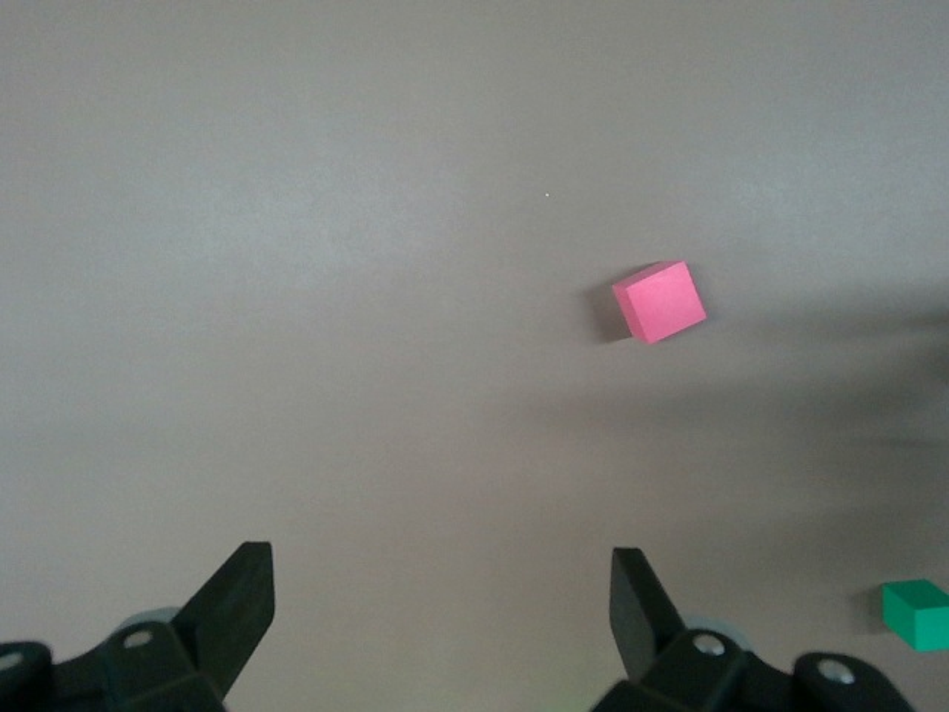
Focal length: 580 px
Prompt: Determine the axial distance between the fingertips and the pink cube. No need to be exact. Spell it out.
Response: thirty-eight centimetres

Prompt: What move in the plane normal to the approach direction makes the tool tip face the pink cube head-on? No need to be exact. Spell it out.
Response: right: eighteen centimetres / up: eight centimetres

